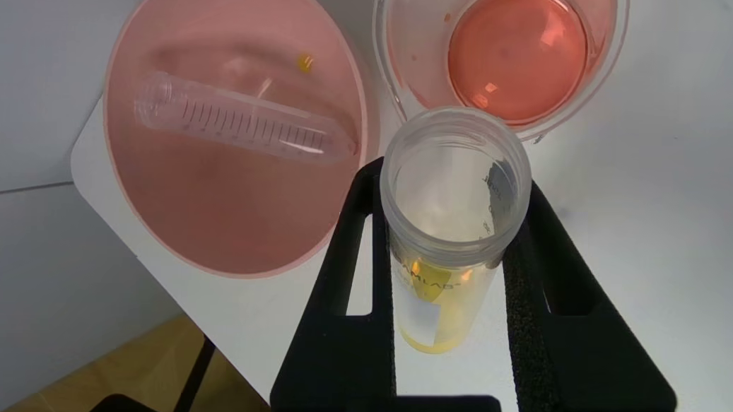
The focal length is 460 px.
**How broad is the empty graduated tube, in cm?**
About 2.9 centimetres across.

**How long is it, the empty graduated tube, in cm?**
My estimate is 11.6 centimetres.

